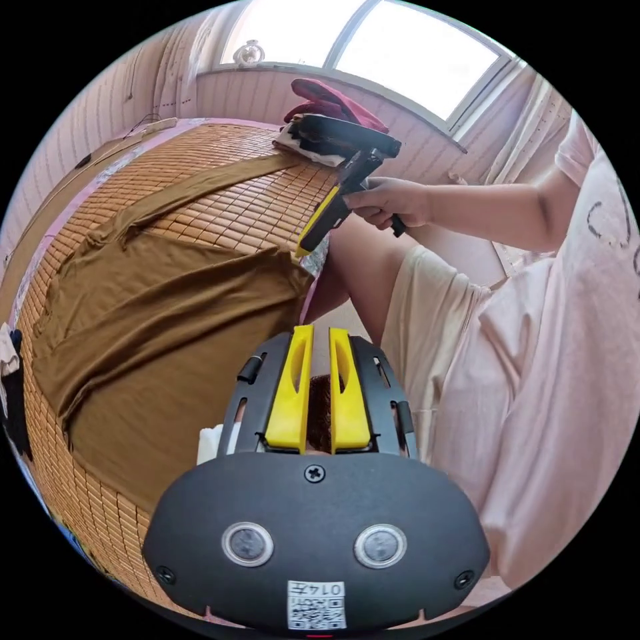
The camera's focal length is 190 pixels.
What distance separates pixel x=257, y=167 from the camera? 414 mm
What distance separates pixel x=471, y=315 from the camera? 203 mm
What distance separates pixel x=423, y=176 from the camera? 1031 mm
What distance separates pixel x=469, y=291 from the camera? 222 mm
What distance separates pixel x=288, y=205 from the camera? 385 mm
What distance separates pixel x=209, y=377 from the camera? 220 mm
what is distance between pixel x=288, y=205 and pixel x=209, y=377 396 mm
